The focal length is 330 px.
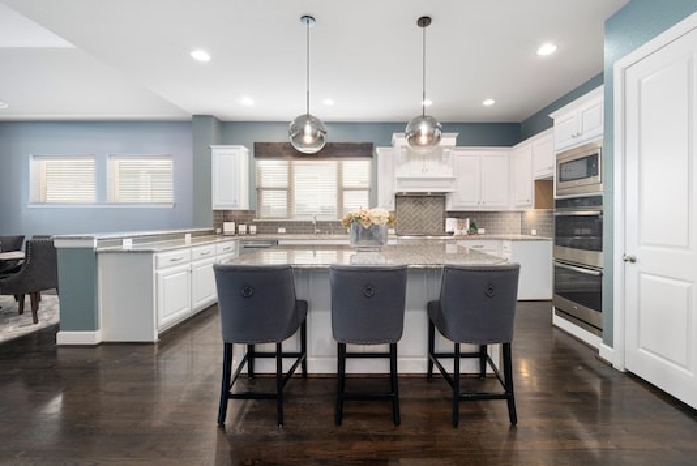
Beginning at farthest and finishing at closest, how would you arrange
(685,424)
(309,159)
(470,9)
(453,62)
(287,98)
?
(309,159)
(287,98)
(453,62)
(470,9)
(685,424)

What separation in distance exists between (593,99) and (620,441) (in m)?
2.85

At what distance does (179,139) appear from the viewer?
6.14 meters

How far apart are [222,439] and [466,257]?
1.91 meters

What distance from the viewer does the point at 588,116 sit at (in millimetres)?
3030

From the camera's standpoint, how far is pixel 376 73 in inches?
148

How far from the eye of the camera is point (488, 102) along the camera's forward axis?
467 cm

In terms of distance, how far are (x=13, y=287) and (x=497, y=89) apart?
630 centimetres

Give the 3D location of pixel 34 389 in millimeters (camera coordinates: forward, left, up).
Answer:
(2593, 2273, -1133)

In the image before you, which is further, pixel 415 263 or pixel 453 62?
pixel 453 62

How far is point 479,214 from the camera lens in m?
5.73

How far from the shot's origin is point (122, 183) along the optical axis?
20.5 feet

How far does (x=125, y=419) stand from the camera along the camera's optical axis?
2.18 meters

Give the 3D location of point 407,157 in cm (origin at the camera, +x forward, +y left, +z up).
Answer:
(531, -101, 127)

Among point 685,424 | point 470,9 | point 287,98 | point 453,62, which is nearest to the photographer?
point 685,424

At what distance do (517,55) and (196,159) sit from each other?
16.2 ft

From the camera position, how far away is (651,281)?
7.39ft

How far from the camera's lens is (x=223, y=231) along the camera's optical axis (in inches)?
235

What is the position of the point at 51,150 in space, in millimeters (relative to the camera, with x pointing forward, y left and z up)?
(6275, 5376, 1520)

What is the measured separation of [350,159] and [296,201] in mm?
1233

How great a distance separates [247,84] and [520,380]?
4.36 m

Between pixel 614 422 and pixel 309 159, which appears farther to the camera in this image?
pixel 309 159

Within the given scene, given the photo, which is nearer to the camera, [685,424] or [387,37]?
[685,424]
